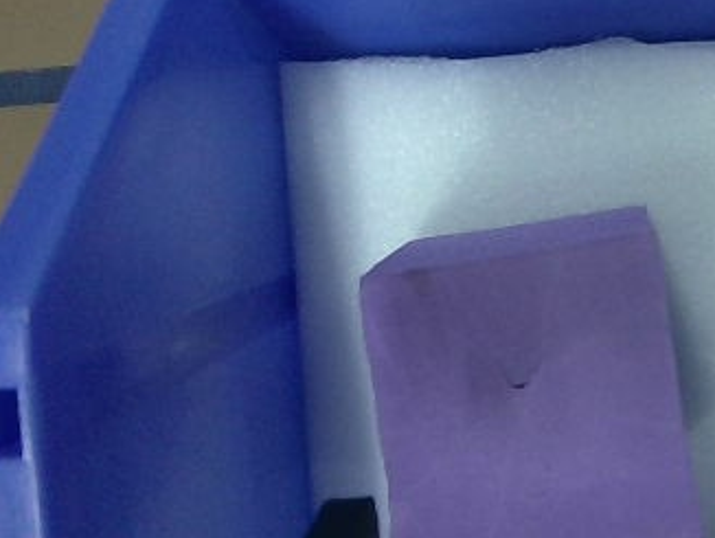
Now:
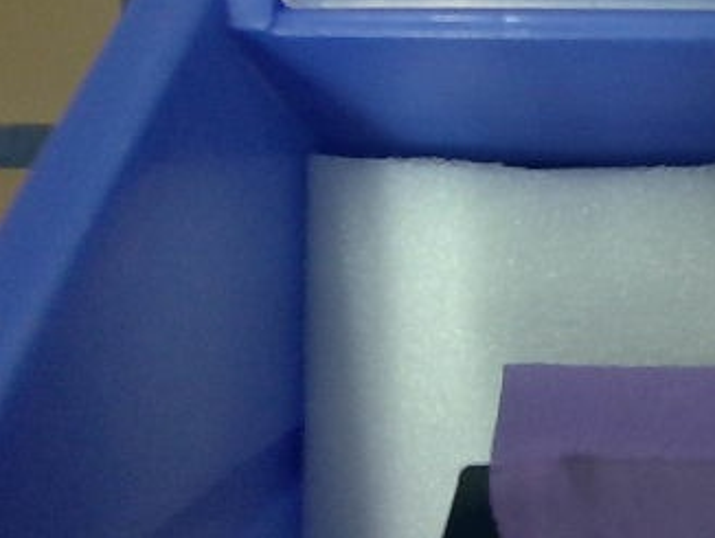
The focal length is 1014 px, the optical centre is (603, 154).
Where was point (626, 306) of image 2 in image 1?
[535, 159]
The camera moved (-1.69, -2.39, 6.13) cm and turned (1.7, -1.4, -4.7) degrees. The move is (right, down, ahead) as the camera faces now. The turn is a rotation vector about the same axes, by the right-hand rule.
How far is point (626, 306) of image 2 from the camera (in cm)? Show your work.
Same point in image 1: (535, 159)
Lens distortion: small
With the camera's turn undone = (535, 159) rotated by (-1.7, 1.4, 4.7) degrees = (558, 184)
Parallax in y = 184 − 306 = -122 px
Pixels from centre = 184 − 154 = 30 px
Depth = (focal length × move down − pixels from centre × move ahead) / parallax = (1014 × (-2.39) − 30 × 6.13) / (-122) = (-2423.46 − 183.9) / (-122) = -2607.36 / (-122) = 21.4 cm
